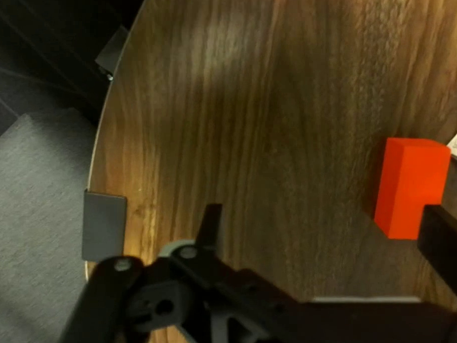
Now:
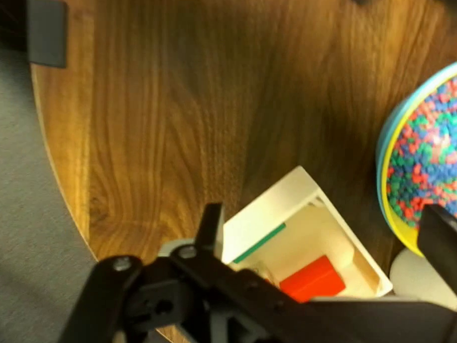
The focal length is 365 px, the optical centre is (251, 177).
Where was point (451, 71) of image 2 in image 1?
out of view
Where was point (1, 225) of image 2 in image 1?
[45, 290]
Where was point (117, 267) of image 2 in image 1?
on the gripper
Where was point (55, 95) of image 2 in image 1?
hidden
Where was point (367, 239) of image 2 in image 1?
out of view
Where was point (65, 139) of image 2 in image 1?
hidden
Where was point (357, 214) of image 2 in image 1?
out of view
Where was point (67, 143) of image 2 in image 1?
hidden
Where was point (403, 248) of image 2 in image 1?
out of view
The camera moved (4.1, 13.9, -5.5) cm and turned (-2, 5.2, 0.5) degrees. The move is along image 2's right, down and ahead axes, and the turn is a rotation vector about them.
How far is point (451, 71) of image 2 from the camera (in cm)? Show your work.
Match in image 1: out of view, so can't triangulate
Depth ≈ 27.0 cm
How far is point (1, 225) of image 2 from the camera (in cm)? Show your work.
Match in image 1: (45, 290)
Lens distortion: small
Corrected for the turn = (45, 290) rotated by (2, -5.2, -0.5) degrees = (2, 284)
Disparity in y = 284 − 225 = 59 px
Pixels from centre = 284 − 177 = 107 px
Depth = (focal length × move down − pixels from centre × move ahead) ÷ disparity = (365 × 13.9 − 107 × (-5.5)) ÷ 59 = (5073.5 − (-588.5)) ÷ 59 = 5662 ÷ 59 = 96.0 cm
